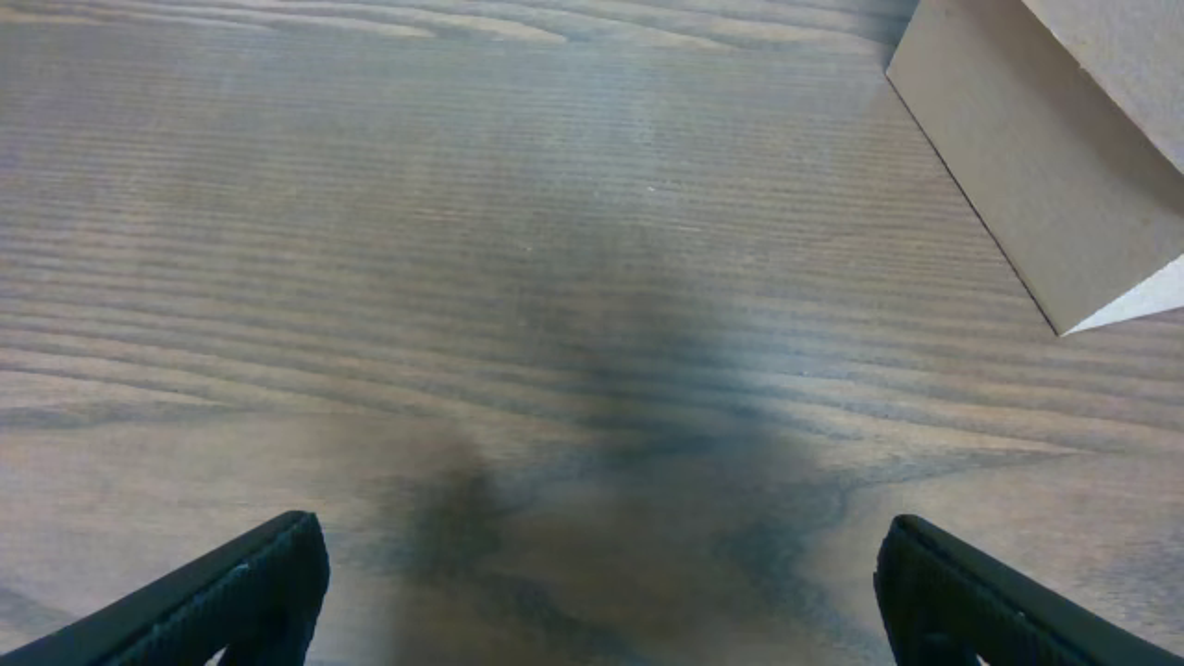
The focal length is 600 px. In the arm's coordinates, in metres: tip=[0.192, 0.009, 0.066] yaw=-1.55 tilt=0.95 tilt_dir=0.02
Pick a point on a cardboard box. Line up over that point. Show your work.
Cardboard box: at (1038, 82)
Going straight down, the gripper lands at: (590, 594)
Gap right in the picture ≈ 0.139 m
Gap up in the picture ≈ 0.144 m
Picture right, in the arm's axes = (cos(yaw), sin(yaw)) = (cos(-1.55), sin(-1.55)) = (0.021, -1.000)
Picture up, in the arm's axes = (-sin(yaw), cos(yaw)) = (1.000, 0.021)
Move = gap right × picture right + gap up × picture up = 0.139 × (0.021, -1.000) + 0.144 × (1.000, 0.021) = (0.147, -0.136) m
Target = tip + move = (0.192, 0.009) + (0.147, -0.136) = (0.339, -0.127) m
Distance to move = √(0.147² + (-0.136)²) = 0.200 m
Lined up already (within 0.02 m)? 0.200 ≥ 0.02, so no
